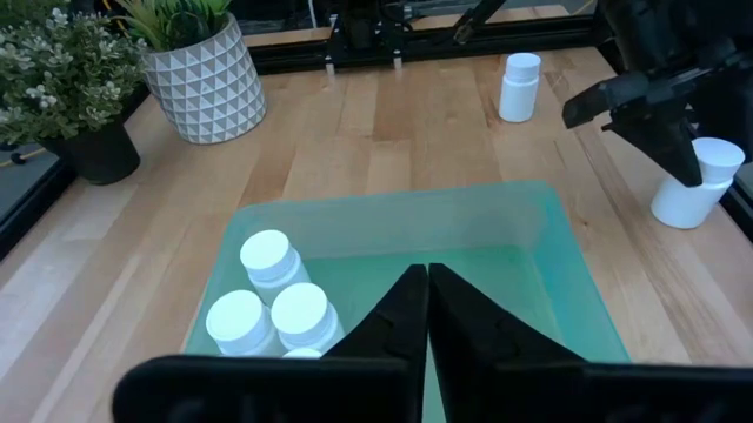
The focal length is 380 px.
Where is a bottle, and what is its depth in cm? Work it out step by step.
Position in the image: (524, 62)
Edges: (515, 121), (523, 53)
Span in the image = √((523 − 515)² + (121 − 53)²) = 68 px
Physical span ≈ 7.7 cm
Depth = focal length × physical span / span in the image = 380 × 7.7 / 68 = 43.0 cm
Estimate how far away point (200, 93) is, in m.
0.460
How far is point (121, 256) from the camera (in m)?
0.384
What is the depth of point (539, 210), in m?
0.302
